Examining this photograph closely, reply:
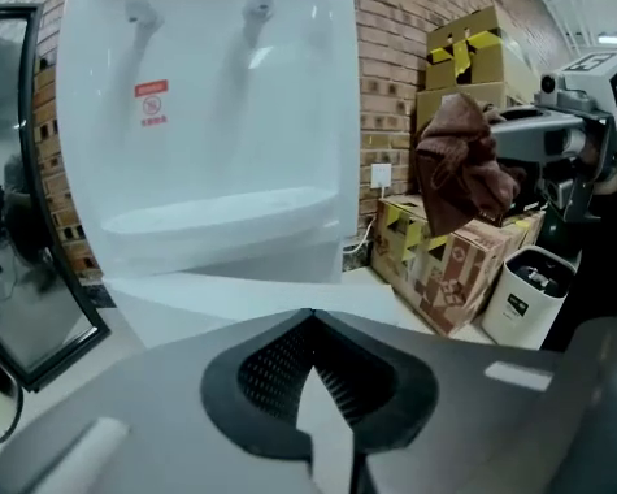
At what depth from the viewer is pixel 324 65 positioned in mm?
140

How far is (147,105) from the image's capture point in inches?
4.76

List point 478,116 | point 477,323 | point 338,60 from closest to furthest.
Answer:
point 478,116 < point 338,60 < point 477,323

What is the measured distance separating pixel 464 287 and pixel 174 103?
0.608 metres

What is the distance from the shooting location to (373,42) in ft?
1.331

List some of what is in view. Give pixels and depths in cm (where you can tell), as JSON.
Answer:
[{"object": "dispenser", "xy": [213, 103], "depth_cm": 14.2}, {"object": "small white bin", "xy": [525, 298]}]

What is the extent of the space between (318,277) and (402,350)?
8.60 inches

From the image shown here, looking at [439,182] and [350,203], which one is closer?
[439,182]

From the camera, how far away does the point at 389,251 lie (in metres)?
0.664

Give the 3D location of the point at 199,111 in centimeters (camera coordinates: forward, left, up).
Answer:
(14.1, 10.3, 12.3)

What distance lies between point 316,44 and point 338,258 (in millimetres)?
268

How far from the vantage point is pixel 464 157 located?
105 mm

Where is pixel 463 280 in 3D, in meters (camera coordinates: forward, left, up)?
(0.398, -0.362, -0.090)

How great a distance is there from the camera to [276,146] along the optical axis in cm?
17.9

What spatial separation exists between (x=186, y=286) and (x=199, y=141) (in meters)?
0.136

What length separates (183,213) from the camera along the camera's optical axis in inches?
6.12

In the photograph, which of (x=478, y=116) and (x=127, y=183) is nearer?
(x=478, y=116)

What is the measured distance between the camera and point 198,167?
0.165m
